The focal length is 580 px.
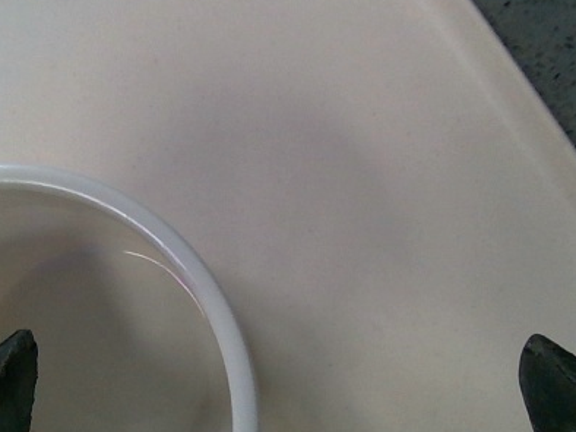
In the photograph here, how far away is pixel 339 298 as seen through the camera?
0.208 meters

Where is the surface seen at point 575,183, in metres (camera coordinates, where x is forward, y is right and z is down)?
(0.218, 0.102, -0.011)

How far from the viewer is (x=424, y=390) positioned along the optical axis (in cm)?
20.4

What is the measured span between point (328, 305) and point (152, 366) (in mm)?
64

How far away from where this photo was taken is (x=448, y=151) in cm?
21.9

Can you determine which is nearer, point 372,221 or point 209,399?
point 209,399

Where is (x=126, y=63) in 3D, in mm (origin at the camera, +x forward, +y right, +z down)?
(210, -59, -56)

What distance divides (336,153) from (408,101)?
0.108 feet

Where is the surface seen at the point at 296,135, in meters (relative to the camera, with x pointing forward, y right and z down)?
(0.216, 0.003, -0.030)

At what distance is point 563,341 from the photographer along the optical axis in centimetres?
20.9

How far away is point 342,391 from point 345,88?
0.109 meters

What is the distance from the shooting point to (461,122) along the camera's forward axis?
220 mm

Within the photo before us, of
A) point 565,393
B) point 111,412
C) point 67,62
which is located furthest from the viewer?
point 67,62

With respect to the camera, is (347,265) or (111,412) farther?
(347,265)

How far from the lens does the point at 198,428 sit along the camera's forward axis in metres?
0.187

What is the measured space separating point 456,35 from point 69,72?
0.144m

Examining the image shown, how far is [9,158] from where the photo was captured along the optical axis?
0.199m

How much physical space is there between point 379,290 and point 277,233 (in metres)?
0.041

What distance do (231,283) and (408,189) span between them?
2.87 inches

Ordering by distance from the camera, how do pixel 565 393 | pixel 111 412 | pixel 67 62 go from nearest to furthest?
pixel 565 393 → pixel 111 412 → pixel 67 62

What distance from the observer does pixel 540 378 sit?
0.323 ft

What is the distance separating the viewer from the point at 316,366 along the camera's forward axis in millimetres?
202

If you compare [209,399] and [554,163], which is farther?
[554,163]
